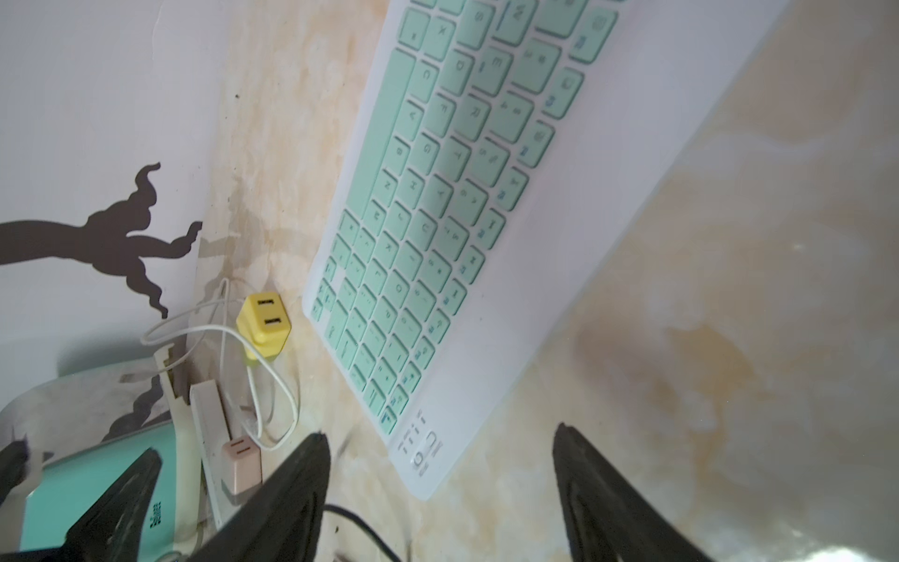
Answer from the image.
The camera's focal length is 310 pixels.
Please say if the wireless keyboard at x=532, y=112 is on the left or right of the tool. right
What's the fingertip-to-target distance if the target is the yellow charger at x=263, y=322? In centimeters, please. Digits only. 21.7
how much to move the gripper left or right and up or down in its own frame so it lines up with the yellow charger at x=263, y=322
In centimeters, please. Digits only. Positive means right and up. (-14.5, -6.3)
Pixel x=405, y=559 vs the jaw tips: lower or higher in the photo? lower
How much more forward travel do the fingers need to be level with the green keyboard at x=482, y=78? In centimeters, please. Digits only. 9.1
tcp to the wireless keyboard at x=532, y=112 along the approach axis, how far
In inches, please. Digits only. 2.8
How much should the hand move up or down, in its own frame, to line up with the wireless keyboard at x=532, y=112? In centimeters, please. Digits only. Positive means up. 8.5
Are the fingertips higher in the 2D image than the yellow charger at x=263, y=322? no
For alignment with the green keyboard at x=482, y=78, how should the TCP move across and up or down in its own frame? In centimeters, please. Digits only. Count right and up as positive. (1.7, 9.6)
